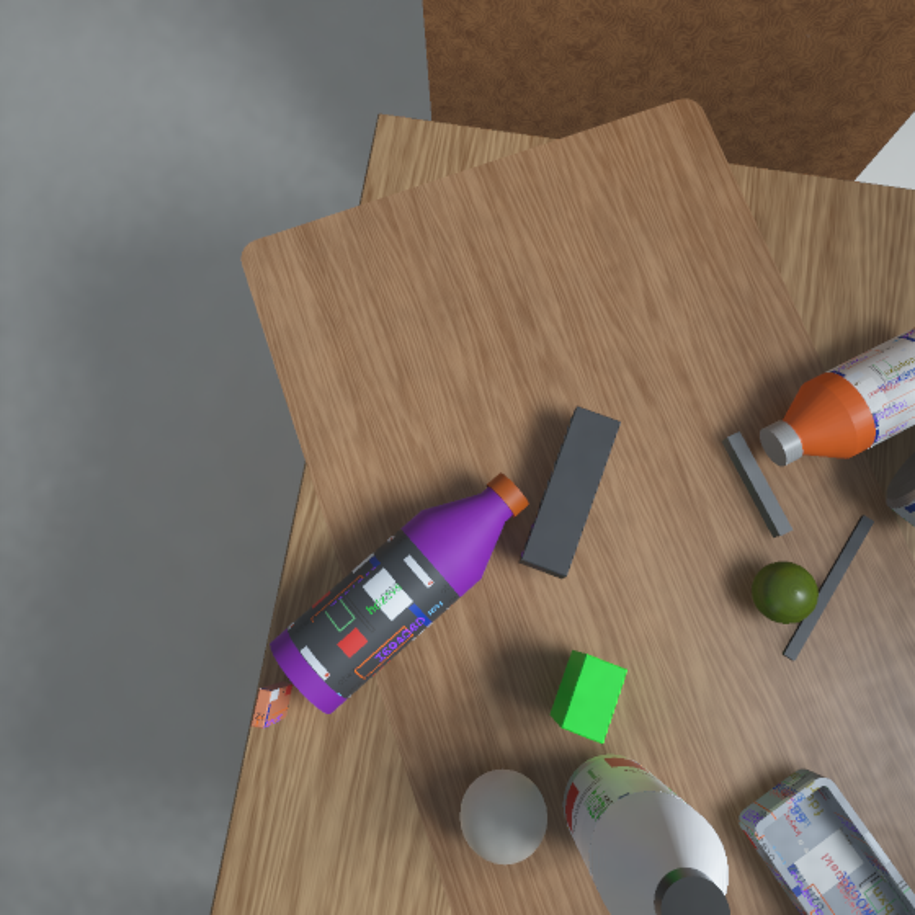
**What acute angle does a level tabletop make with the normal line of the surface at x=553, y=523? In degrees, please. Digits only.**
90

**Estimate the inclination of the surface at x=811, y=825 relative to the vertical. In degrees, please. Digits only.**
90

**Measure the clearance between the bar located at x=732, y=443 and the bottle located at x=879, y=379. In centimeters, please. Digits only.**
0.9

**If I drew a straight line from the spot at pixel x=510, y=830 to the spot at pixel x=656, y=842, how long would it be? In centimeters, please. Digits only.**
13.4

